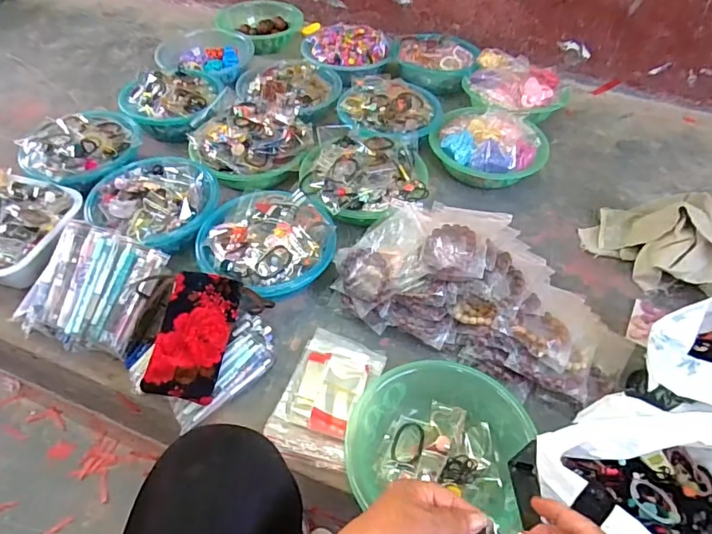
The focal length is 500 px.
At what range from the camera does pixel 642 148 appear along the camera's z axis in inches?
45.95

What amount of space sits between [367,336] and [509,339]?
0.220 meters

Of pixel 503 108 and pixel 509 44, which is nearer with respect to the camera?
pixel 503 108

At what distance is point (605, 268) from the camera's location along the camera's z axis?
90.5 cm

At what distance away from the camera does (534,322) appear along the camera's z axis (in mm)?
710

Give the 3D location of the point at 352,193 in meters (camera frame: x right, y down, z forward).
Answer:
(-0.006, -0.132, 0.892)

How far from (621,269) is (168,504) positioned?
2.748 ft

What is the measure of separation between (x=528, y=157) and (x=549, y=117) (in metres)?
0.235

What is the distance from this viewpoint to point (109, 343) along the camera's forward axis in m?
0.718

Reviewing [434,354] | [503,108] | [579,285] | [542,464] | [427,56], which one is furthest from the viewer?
[427,56]

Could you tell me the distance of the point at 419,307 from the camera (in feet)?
2.491

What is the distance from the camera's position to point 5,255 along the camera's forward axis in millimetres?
787

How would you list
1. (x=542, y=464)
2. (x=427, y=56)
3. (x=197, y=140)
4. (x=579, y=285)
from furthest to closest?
(x=427, y=56), (x=197, y=140), (x=579, y=285), (x=542, y=464)

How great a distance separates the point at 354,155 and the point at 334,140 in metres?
0.091

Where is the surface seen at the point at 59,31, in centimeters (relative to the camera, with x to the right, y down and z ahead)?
(-87.7, -69.6, 147.3)

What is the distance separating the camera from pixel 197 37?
131.0cm

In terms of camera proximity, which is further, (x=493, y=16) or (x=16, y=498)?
(x=493, y=16)

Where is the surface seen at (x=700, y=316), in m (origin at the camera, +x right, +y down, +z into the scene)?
(0.454, 0.065, 0.656)

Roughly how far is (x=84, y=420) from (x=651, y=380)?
91.9cm

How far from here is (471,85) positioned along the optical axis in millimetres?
1144

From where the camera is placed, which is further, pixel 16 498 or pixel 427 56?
pixel 427 56

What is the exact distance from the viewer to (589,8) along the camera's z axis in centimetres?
124.1

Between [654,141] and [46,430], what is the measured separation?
1.425 meters
